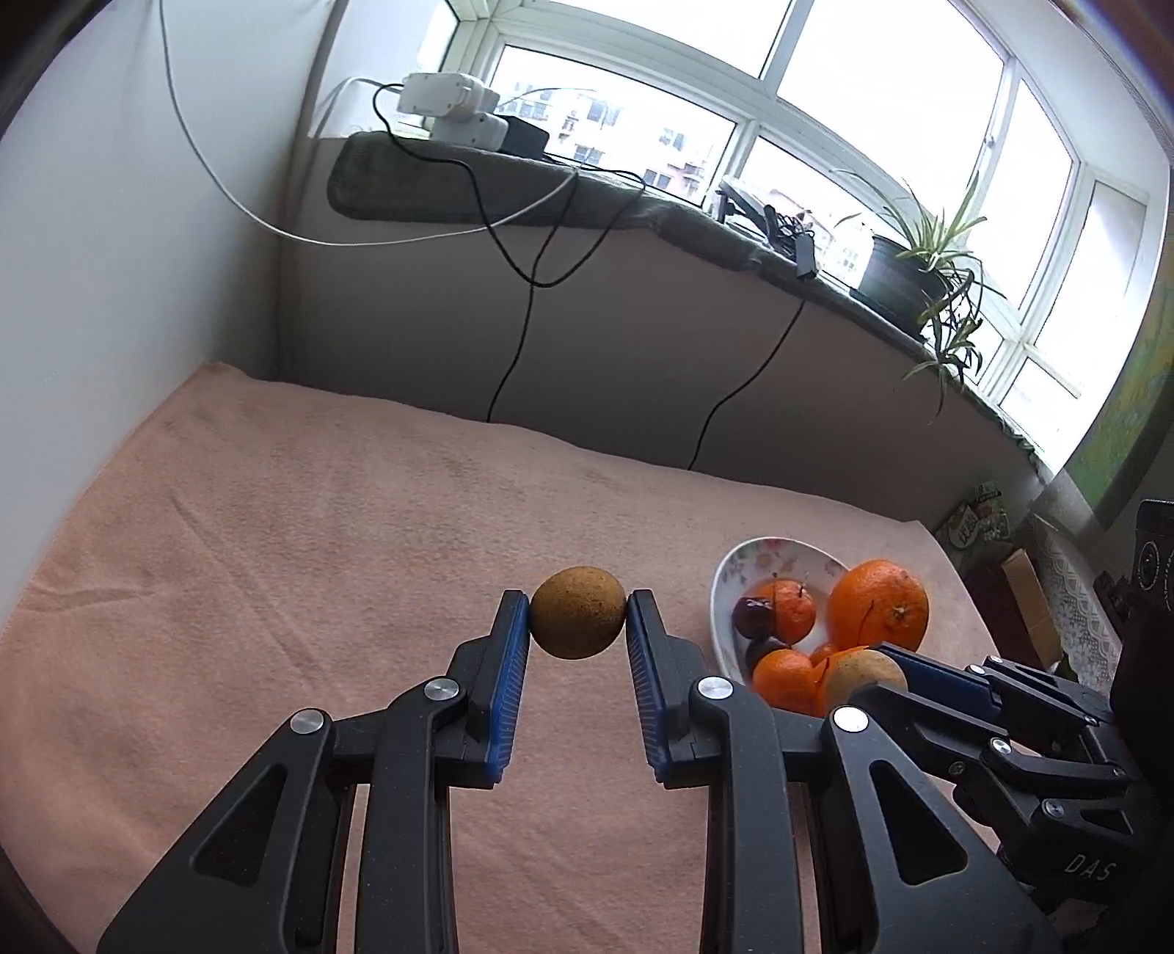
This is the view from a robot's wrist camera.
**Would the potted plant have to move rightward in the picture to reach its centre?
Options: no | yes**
no

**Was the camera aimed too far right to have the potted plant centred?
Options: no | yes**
no

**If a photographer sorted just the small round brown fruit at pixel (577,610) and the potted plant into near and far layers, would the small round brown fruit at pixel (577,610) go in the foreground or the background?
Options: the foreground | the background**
the foreground

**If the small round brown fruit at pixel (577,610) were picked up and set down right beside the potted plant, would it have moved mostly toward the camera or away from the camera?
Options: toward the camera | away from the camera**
away from the camera

